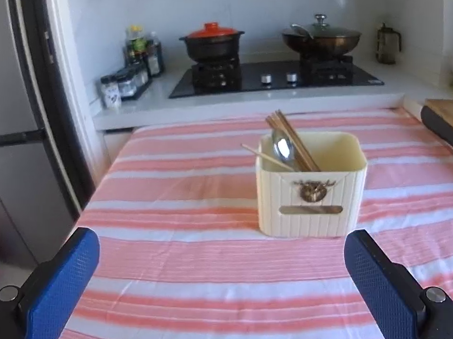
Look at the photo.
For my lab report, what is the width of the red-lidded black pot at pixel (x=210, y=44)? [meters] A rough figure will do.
Roughly 0.20 meters.

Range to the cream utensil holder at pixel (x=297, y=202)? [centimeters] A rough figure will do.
41 centimeters or so.

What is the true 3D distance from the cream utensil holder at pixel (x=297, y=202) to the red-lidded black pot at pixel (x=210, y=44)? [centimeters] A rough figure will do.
Roughly 77 centimeters in a straight line.

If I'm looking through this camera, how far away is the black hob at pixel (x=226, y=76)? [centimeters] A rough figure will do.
It's about 107 centimeters away.

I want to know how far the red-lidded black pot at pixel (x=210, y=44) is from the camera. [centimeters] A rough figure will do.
About 101 centimeters from the camera.

